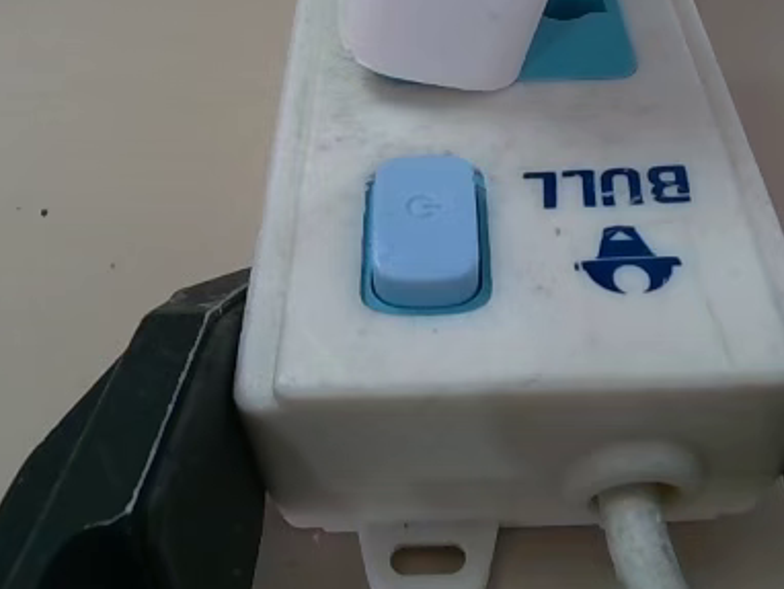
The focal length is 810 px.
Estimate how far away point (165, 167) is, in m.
0.14
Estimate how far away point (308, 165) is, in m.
0.09
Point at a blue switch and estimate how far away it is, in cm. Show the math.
Pixel: (425, 198)
Opposite edges: (366, 233), (481, 233)
Apparent size = 481 - 366 = 115 px
Actual size ≈ 1.1 cm
Depth = focal length × actual size / apparent size = 810 × 1.1 / 115 = 7.7 cm
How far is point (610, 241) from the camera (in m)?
0.08
